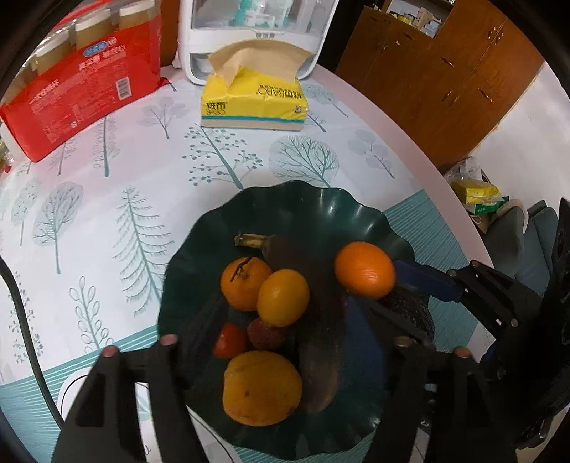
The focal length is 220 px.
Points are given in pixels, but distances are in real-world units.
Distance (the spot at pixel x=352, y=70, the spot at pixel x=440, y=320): 2.029m.
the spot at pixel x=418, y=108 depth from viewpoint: 1.144m.
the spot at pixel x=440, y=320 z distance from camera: 0.204m.
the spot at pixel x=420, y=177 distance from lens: 0.305m.
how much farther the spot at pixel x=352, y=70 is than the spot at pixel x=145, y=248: 1.239m.
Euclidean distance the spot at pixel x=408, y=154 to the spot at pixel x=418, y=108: 1.374m.
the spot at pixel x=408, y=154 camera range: 0.327m.
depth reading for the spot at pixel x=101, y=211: 0.169m.
